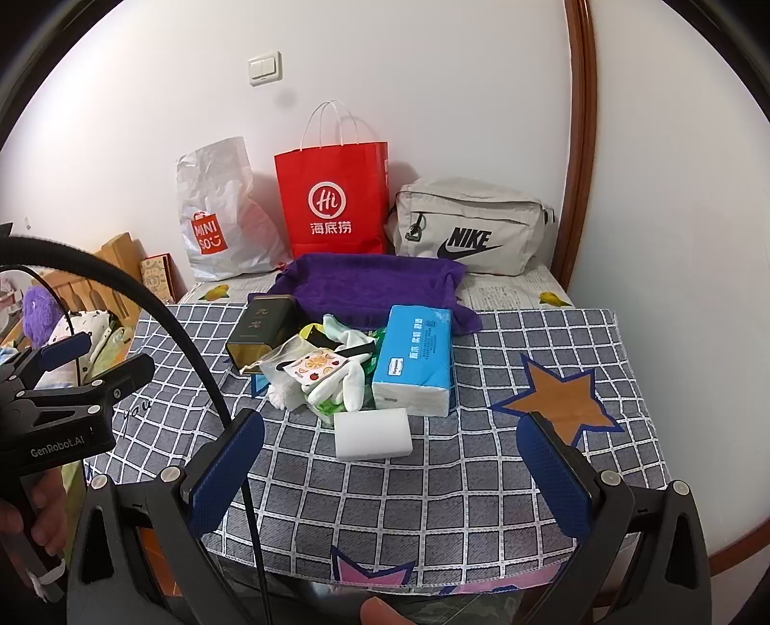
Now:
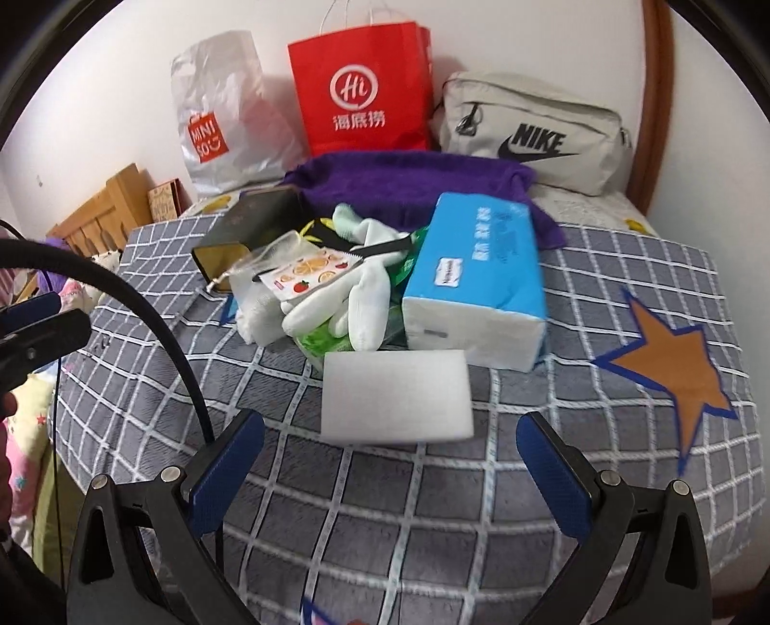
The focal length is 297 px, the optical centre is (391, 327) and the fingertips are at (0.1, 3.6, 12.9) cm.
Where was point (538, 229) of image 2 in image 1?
[460, 321]
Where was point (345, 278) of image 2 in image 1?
[339, 371]
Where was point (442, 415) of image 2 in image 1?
[396, 440]
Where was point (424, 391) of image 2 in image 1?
[386, 429]
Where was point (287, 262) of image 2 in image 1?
[298, 357]
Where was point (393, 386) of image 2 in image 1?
[370, 428]
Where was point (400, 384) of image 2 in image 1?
[374, 427]
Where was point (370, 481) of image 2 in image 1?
[361, 480]
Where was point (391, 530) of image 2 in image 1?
[375, 503]
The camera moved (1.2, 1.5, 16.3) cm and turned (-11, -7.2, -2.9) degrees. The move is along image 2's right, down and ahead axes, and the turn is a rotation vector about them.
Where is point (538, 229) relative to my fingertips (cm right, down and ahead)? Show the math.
Same point in image 1: (460, 321)
Lens distortion: too large to triangulate
Estimated depth ≈ 28.2 cm
Right of the camera ≈ 16.0 cm
Down from the camera ≈ -10.7 cm
From the fingertips = (right, down, depth) - fingertips = (16.0, -10.7, 28.2) - (0.1, 3.6, 12.9) = (15.9, -14.3, 15.3) cm
Between the fingers? no
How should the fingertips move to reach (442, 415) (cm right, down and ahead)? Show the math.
Same point in image 1: (396, 440)
Lens distortion: too large to triangulate
Estimated depth ≈ 15.0 cm
Right of the camera ≈ 2.7 cm
Down from the camera ≈ 4.6 cm
From the fingertips = (right, down, depth) - fingertips = (2.7, 4.6, 15.0) - (0.1, 3.6, 12.9) = (2.6, 1.0, 2.1) cm
Between the fingers? no
